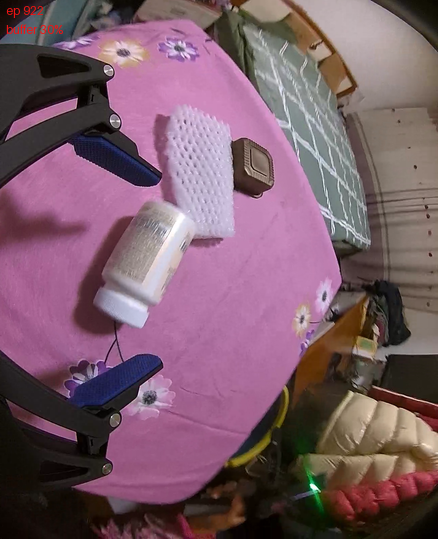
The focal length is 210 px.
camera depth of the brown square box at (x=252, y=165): 8.7 inches
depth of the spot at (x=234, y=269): 9.3 inches
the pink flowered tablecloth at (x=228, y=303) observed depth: 9.1 inches
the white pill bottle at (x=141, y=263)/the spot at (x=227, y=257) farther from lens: the spot at (x=227, y=257)
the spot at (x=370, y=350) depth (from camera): 50.3 inches
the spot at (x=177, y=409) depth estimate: 7.2 inches
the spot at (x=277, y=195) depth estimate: 11.5 inches
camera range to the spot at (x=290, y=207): 12.1 inches
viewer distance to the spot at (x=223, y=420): 8.8 inches
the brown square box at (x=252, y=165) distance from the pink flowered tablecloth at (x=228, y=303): 6.4 inches
